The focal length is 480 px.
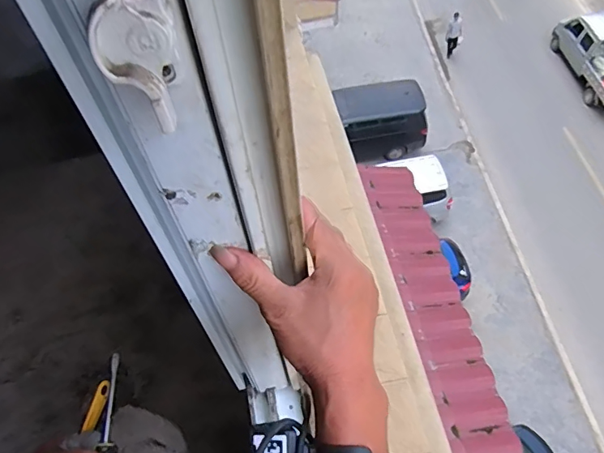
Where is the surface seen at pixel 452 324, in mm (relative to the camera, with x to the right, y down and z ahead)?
(464, 305, 1459)

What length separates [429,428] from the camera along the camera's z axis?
2.015 feet

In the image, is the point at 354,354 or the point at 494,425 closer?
the point at 354,354

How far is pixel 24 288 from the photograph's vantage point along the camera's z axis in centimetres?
162.4

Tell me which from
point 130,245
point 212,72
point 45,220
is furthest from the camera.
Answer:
point 45,220

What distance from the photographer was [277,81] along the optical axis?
9.20 inches

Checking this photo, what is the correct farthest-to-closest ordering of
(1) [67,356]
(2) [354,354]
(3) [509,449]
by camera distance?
(1) [67,356] → (3) [509,449] → (2) [354,354]

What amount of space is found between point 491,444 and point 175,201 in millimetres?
1252

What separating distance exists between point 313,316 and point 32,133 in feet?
6.366

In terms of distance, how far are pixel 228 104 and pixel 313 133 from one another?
26.46 inches

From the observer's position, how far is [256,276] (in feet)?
1.119

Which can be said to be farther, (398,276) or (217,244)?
(398,276)

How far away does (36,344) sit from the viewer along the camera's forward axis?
1.500 metres

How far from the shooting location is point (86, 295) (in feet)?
5.172

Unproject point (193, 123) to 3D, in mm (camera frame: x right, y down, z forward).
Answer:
(-54, -50, 249)

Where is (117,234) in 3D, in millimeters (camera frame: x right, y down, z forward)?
(-634, 35, 1679)

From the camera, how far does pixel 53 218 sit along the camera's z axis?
5.986 feet

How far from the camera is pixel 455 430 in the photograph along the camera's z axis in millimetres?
1219

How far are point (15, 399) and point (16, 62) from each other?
1.154 m

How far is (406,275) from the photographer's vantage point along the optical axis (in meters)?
1.541

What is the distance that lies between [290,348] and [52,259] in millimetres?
1594

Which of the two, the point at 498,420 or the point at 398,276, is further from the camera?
the point at 398,276

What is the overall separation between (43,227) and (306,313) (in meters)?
1.756
